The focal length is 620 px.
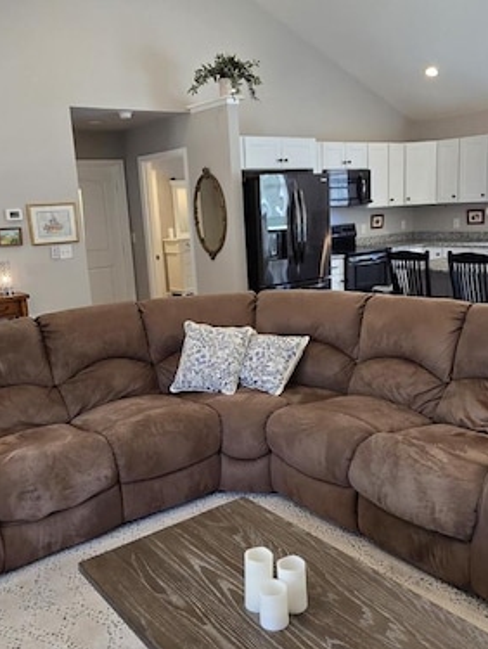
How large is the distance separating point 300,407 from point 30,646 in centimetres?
161

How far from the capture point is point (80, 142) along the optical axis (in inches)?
273

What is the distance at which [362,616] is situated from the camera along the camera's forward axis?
158 centimetres

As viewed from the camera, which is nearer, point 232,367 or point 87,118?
point 232,367

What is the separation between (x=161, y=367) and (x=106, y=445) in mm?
847

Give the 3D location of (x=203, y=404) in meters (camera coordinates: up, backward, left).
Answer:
(-0.43, -3.25, 0.22)

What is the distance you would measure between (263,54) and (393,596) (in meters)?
6.09

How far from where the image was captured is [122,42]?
560 centimetres

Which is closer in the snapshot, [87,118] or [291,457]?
[291,457]

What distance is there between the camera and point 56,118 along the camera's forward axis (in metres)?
5.27

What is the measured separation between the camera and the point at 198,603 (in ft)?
5.46

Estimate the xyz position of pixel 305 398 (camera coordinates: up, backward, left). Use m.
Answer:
(-0.41, -3.29, -0.32)

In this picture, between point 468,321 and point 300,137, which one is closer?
point 468,321

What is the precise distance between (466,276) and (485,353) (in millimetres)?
2340

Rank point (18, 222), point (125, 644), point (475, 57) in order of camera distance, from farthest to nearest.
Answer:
point (475, 57) → point (18, 222) → point (125, 644)

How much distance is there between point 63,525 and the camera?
269 cm

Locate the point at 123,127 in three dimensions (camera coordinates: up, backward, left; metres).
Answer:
(2.15, -6.85, 1.33)

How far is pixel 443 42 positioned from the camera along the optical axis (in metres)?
6.22

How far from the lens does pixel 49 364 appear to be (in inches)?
130

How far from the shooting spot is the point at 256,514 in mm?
2133

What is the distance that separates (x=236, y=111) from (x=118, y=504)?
3.96 m

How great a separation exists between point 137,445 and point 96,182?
16.2 feet

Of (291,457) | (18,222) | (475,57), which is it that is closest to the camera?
(291,457)
